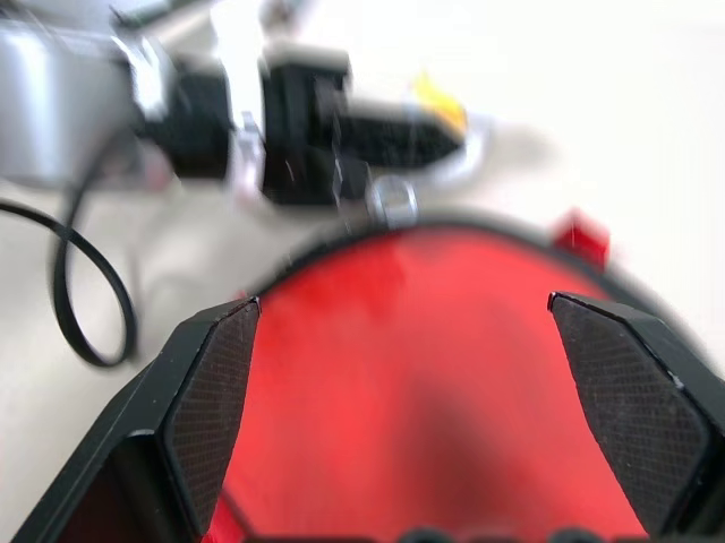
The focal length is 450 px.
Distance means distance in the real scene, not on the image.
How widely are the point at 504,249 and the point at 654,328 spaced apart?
0.404ft

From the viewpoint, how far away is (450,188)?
240mm

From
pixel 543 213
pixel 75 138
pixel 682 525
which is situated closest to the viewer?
pixel 682 525

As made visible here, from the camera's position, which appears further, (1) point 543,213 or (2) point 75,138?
(1) point 543,213

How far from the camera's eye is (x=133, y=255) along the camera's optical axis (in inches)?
9.84

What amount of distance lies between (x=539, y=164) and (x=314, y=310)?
15.1 centimetres

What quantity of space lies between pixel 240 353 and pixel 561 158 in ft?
0.730

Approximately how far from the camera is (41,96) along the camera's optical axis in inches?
6.07

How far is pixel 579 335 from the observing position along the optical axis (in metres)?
0.093

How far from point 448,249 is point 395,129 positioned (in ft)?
0.192

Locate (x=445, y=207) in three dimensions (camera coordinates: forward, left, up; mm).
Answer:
(234, -47, 33)

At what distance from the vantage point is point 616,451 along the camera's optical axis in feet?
0.256

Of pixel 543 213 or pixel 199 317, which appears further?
pixel 543 213

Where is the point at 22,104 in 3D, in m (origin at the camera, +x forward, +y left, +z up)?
(0.153, 0.115, 0.057)

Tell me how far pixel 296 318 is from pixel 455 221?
0.087m

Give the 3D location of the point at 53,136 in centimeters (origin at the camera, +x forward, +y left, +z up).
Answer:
(15.9, 10.8, 4.8)

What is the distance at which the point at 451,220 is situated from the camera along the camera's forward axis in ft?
0.693

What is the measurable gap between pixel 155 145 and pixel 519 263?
0.155 metres

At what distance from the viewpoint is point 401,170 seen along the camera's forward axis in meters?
0.213

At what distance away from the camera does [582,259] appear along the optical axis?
7.37 inches

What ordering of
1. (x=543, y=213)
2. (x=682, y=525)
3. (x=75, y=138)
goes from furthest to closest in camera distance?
(x=543, y=213) > (x=75, y=138) > (x=682, y=525)

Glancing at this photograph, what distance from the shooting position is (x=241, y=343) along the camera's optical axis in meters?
0.093

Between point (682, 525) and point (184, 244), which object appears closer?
point (682, 525)
